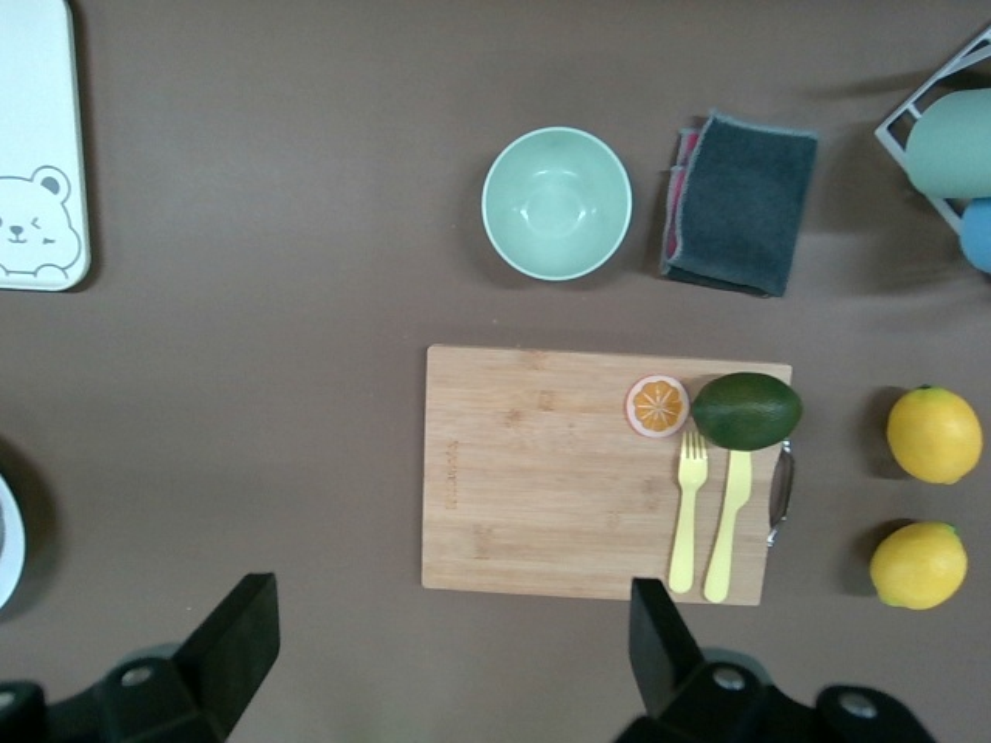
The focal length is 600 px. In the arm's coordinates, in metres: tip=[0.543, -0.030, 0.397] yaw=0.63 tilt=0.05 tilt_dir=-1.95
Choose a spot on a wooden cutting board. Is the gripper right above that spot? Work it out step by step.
Wooden cutting board: at (552, 502)
Spot straight below the gripper: (502, 377)
Gap right in the image: about 0.045 m
Gap up in the image: about -0.121 m
Image right, in the arm's axes = (cos(yaw), sin(yaw)) = (cos(0.63), sin(0.63)) = (0.808, 0.589)
Image up, in the arm's axes = (-sin(yaw), cos(yaw)) = (-0.589, 0.808)
Move = gap right * image right + gap up * image up = 0.045 * (0.808, 0.589) + (-0.121) * (-0.589, 0.808) = (0.108, -0.071) m
New position = tip + move = (0.543, -0.030) + (0.108, -0.071) = (0.651, -0.101) m
Distance to move = sqrt(0.108^2 + (-0.071)^2) = 0.129 m
Lined up (within 0.02 m)? 0.129 >= 0.02, so no
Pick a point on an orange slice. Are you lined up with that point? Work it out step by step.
Orange slice: at (658, 398)
Spot straight below the gripper: (502, 377)
Gap right in the image: about 0.143 m
Gap up in the image: about -0.020 m
Image right, in the arm's axes = (cos(yaw), sin(yaw)) = (cos(0.63), sin(0.63)) = (0.808, 0.589)
Image up, in the arm's axes = (-sin(yaw), cos(yaw)) = (-0.589, 0.808)
Move = gap right * image right + gap up * image up = 0.143 * (0.808, 0.589) + (-0.020) * (-0.589, 0.808) = (0.127, 0.068) m
New position = tip + move = (0.543, -0.030) + (0.127, 0.068) = (0.670, 0.038) m
Distance to move = sqrt(0.127^2 + 0.068^2) = 0.144 m
Lined up (within 0.02 m)? 0.144 >= 0.02, so no
